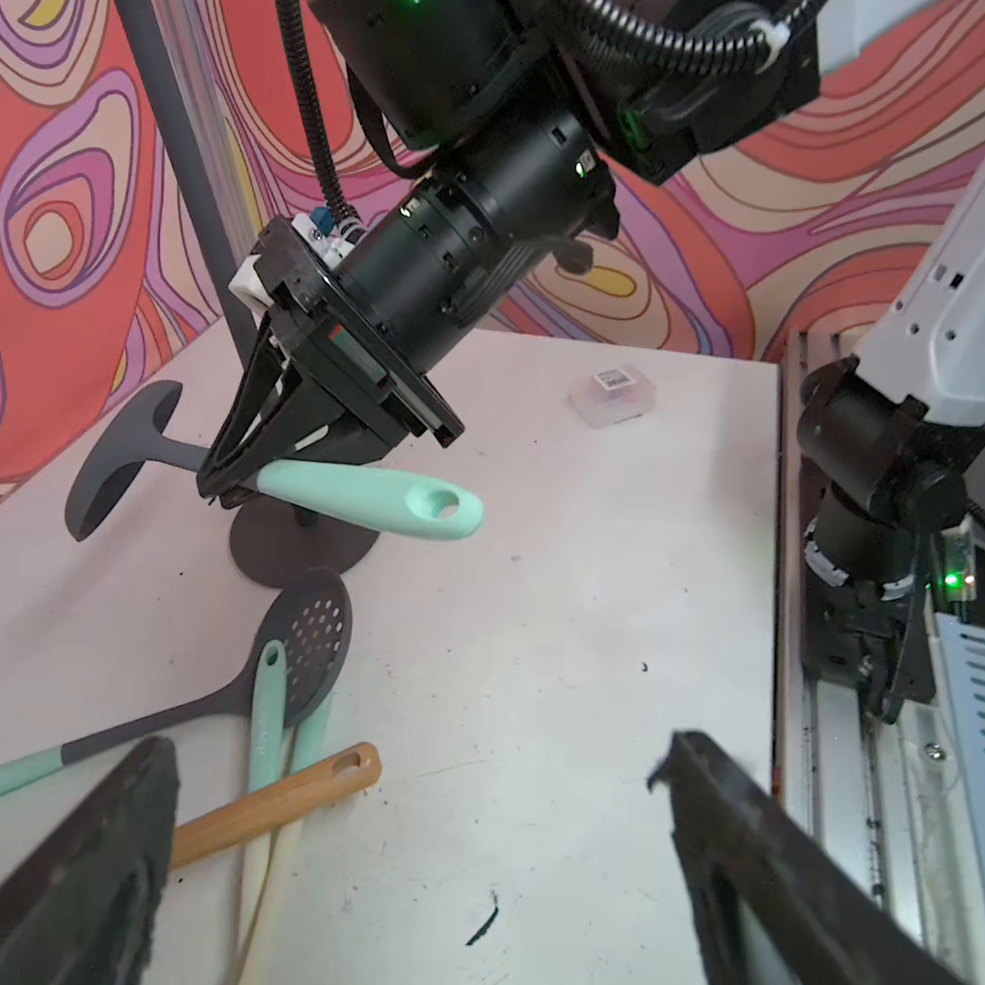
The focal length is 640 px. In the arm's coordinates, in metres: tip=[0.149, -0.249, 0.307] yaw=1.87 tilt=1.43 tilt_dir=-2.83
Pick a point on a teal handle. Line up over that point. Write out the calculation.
Teal handle: at (388, 501)
Going straight down, the gripper lands: below the picture
Gap right in the picture ≈ -0.015 m
Gap up in the picture ≈ 0.107 m
Picture right, in the arm's axes = (cos(yaw), sin(yaw)) = (cos(1.87), sin(1.87)) = (-0.295, 0.956)
Picture up, in the arm's axes = (-sin(yaw), cos(yaw)) = (-0.956, -0.295)
Move = gap right × picture right + gap up × picture up = -0.015 × (-0.295, 0.956) + 0.107 × (-0.956, -0.295) = (-0.098, -0.046) m
Target = tip + move = (0.149, -0.249) + (-0.098, -0.046) = (0.051, -0.295) m
Distance to move = √((-0.098)² + (-0.046)²) = 0.108 m
Lined up already (within 0.02 m)? 0.108 ≥ 0.02, so no
